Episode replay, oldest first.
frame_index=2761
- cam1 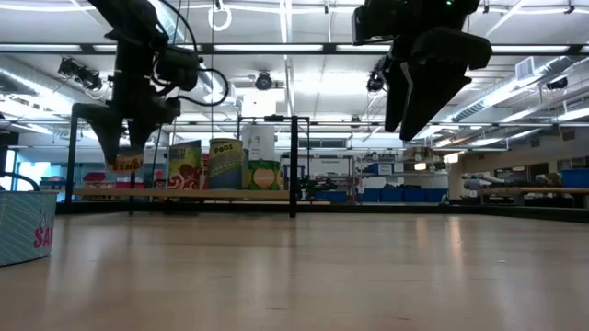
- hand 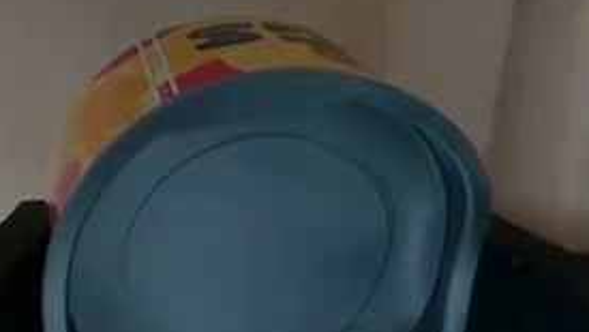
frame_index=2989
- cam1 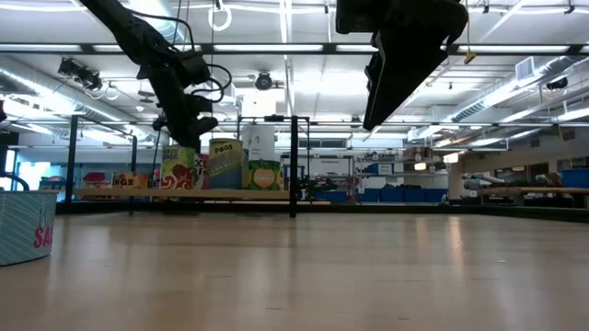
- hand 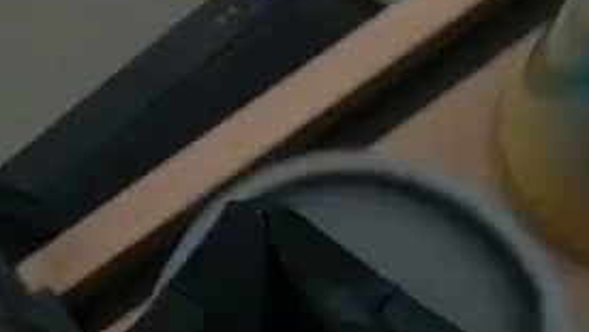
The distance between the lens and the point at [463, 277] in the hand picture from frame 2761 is 10.0 centimetres.
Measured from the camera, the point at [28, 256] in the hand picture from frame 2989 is 24.4 centimetres away.
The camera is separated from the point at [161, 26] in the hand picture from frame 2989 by 115.4 centimetres.
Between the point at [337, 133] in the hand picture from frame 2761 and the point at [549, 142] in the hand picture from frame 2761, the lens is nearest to the point at [337, 133] in the hand picture from frame 2761.
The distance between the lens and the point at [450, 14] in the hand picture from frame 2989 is 22.9 centimetres.
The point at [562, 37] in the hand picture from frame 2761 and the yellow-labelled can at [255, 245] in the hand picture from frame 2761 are 12.2 centimetres apart.
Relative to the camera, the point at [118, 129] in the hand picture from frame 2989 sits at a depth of 60.6 centimetres.
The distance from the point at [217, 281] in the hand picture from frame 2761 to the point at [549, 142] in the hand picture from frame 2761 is 13.4 centimetres.
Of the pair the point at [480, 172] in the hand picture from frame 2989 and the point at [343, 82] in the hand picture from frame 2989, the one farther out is the point at [343, 82] in the hand picture from frame 2989.
